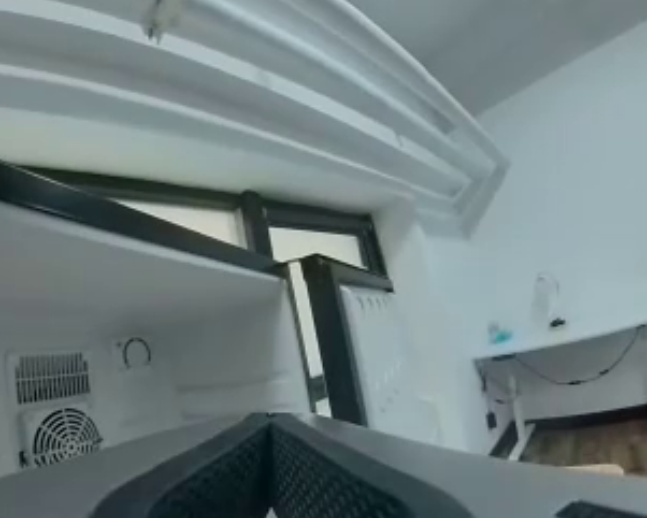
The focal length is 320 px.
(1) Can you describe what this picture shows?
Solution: A gripper's dark fingers are in front of an open white fridge with a round vent inside, with dark-framed windows behind it and a white surface off to the right.
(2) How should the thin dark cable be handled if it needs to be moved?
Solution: Gently, without yanking it
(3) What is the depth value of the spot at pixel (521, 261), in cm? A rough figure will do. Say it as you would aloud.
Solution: Two hundred thirty-one centimetres
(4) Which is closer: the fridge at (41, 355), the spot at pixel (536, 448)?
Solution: The fridge at (41, 355)
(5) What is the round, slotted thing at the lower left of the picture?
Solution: A vent or fan grille
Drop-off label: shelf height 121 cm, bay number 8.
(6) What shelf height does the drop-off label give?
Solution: The label gives a shelf height of 121 cm.
